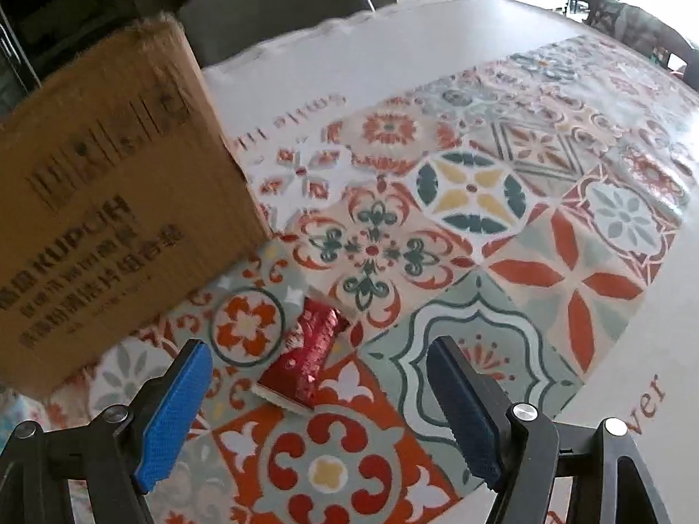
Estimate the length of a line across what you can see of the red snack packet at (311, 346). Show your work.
Real span ≈ 5.9 cm
Edge pixels: (278, 405), (334, 307)
Span in pixels = √((334 - 278)² + (405 - 307)²) = 113 px
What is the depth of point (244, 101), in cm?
37.6
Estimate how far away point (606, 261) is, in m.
0.175
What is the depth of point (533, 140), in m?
0.253
